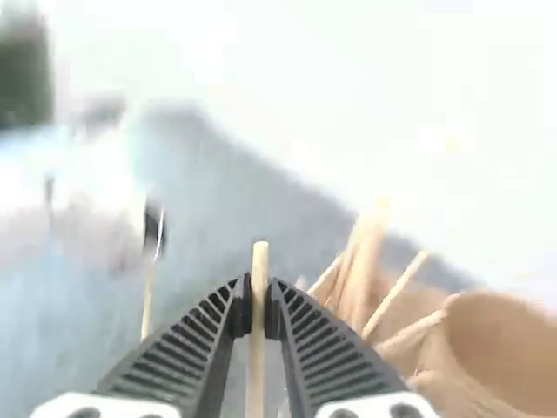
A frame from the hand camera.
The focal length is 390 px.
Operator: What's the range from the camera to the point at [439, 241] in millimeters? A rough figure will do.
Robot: 526
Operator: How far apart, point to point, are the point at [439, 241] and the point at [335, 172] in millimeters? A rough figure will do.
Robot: 178
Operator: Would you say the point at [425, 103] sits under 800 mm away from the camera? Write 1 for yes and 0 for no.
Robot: 1
